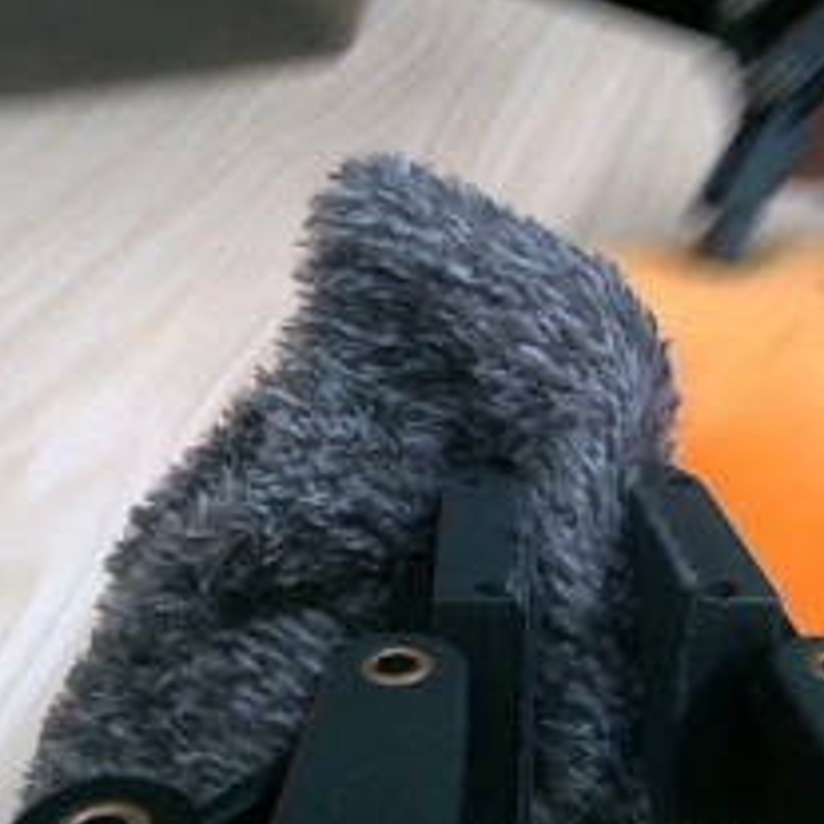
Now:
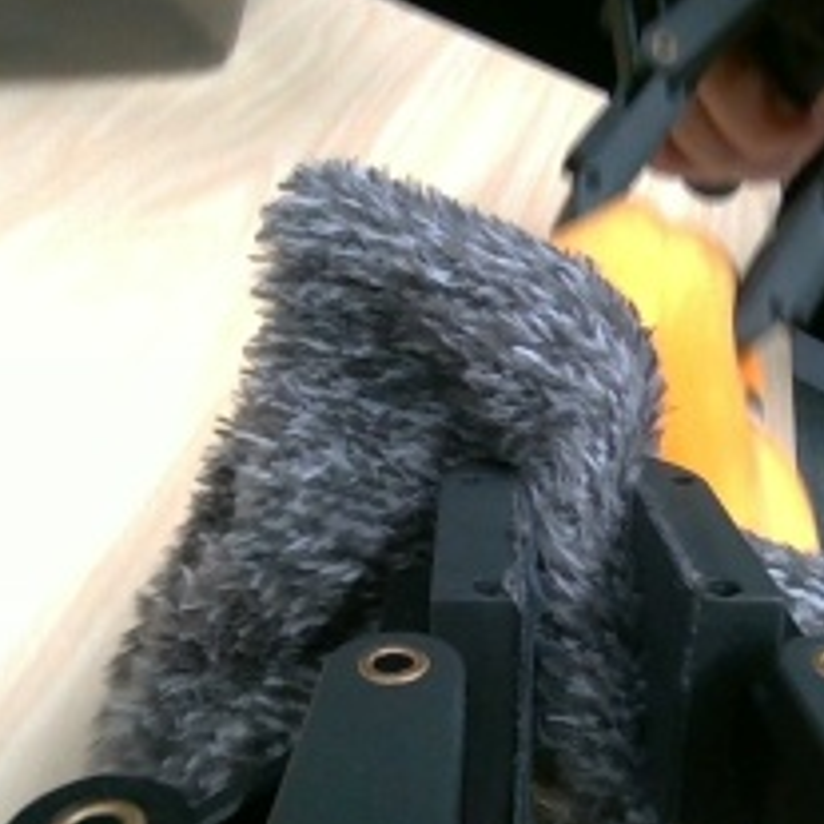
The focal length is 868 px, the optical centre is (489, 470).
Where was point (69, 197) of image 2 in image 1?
[218, 185]
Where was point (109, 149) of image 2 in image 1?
[251, 139]
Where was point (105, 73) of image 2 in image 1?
[243, 69]
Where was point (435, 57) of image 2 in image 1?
[543, 39]
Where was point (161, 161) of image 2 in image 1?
[298, 147]
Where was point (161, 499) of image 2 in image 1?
hidden
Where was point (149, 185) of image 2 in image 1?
[288, 170]
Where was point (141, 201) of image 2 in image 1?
[282, 185]
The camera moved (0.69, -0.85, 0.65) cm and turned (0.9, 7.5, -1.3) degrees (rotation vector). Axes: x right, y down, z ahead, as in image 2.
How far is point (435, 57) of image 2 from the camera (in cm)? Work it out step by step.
Match in image 1: (543, 39)
Lens distortion: small
Corrected for the turn = (543, 39) rotated by (-0.9, -7.5, 1.3) degrees = (439, 56)
Parallax in x = 439 - 435 = 4 px, too small to triangulate
Depth ≈ 46.7 cm
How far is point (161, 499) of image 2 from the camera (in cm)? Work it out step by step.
Match in image 1: hidden, so can't triangulate
Depth ≈ 22.8 cm
